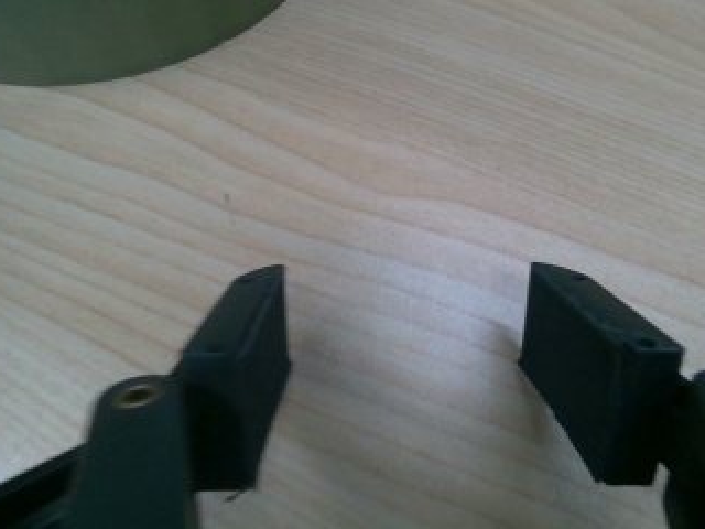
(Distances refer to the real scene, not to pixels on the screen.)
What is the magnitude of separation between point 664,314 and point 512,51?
0.097m

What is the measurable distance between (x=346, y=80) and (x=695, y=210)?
10.7 centimetres

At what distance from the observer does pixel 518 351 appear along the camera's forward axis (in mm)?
108

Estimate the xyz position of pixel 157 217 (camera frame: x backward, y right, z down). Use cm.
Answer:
(-12.9, -5.2, -1.3)

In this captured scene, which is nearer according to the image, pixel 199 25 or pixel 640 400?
pixel 640 400

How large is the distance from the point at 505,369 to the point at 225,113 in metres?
0.108

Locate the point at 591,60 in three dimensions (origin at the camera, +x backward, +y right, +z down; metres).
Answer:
(-0.155, 0.079, -0.067)

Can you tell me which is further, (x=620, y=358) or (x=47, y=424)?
(x=47, y=424)

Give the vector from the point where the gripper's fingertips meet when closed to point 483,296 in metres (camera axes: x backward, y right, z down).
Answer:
(-0.003, 0.019, 0.001)

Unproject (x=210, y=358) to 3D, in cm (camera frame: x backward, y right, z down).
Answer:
(-6.4, -1.9, 1.2)

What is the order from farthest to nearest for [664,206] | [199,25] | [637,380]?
1. [199,25]
2. [664,206]
3. [637,380]

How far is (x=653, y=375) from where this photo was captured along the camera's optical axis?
0.063m

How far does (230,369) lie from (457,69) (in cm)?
12.9

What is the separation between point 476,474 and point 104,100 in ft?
0.488

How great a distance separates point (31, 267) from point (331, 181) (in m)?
0.079

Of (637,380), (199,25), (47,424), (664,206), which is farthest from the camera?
(199,25)

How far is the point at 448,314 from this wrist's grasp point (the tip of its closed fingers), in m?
0.012

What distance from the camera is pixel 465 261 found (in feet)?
0.393

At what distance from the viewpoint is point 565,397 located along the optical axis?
77 millimetres

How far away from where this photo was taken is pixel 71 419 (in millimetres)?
104

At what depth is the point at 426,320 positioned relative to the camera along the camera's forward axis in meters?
0.113

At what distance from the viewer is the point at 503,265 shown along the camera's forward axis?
119 millimetres

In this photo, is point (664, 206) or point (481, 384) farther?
point (664, 206)

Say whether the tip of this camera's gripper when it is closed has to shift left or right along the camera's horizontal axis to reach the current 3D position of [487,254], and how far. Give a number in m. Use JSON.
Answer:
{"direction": "right", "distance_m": 0.022}

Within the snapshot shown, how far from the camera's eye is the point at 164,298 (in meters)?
0.117

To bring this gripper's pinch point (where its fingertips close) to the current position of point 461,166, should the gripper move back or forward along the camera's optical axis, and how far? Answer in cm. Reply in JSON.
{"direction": "forward", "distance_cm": 2.2}

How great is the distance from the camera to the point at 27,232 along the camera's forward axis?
12.7cm
